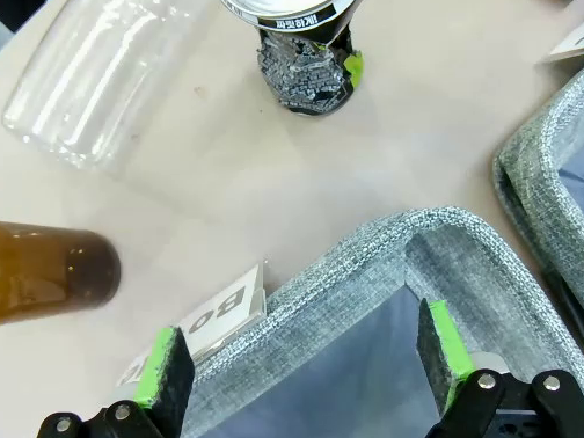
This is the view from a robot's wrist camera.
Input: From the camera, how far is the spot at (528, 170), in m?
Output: I'd say 0.169m.
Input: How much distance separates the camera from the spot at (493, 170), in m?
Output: The depth is 0.236m.
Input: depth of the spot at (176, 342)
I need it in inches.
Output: 5.0in.
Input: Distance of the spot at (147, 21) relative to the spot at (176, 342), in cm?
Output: 25.2cm or so.
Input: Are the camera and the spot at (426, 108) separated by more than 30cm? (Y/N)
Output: N
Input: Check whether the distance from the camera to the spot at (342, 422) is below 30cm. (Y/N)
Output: Y
